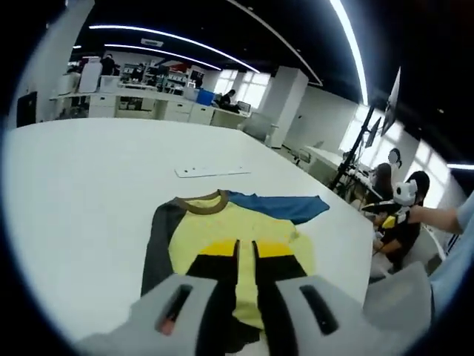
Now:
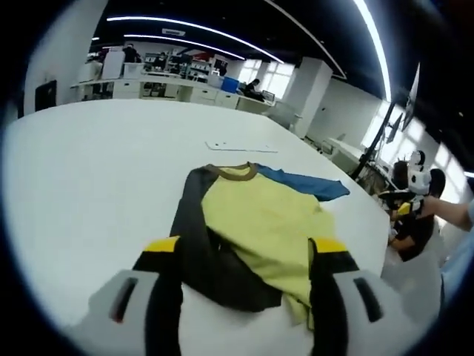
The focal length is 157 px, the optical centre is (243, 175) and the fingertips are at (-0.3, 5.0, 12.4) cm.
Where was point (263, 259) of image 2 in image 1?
[239, 301]
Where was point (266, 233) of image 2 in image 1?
[239, 272]
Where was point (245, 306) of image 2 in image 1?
[225, 345]
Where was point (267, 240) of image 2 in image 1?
[241, 280]
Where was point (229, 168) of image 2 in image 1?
[198, 200]
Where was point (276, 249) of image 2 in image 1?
[251, 289]
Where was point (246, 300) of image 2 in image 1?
[225, 340]
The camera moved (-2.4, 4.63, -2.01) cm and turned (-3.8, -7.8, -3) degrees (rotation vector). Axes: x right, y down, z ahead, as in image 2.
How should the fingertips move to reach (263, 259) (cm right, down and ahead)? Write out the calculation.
Same point in image 1: (239, 301)
Lens distortion: too large to triangulate
Depth by eye ≈ 19.2 cm
Right of the camera ≈ 2.7 cm
Down from the camera ≈ 11.7 cm
From the fingertips = (right, down, depth) - fingertips = (2.7, 11.7, 19.2) - (-0.3, 5.0, 12.4) = (3.0, 6.7, 6.8) cm
Between the fingers? no
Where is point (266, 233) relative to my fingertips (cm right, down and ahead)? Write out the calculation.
Same point in image 1: (239, 272)
Lens distortion: too large to triangulate
Depth by eye ≈ 24.8 cm
Right of the camera ≈ 3.9 cm
Down from the camera ≈ 9.7 cm
From the fingertips = (right, down, depth) - fingertips = (3.9, 9.7, 24.8) - (-0.3, 5.0, 12.4) = (4.2, 4.7, 12.4) cm
Between the fingers? no
